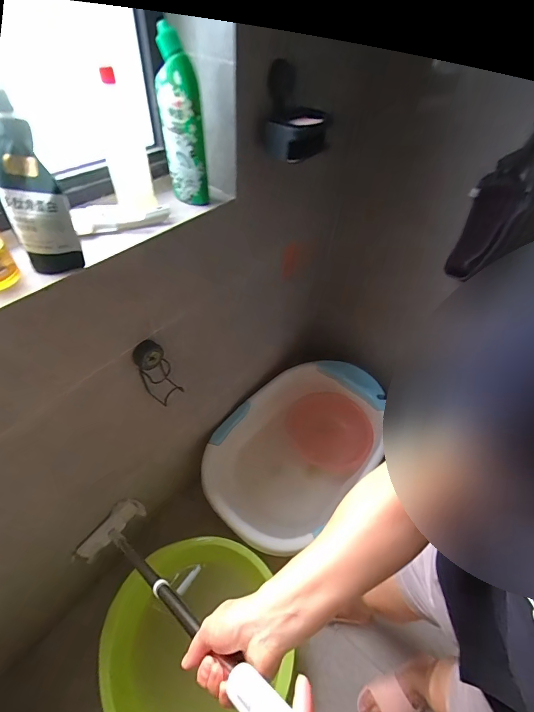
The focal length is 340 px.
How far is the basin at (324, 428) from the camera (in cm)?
133.5
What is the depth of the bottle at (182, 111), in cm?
57.4
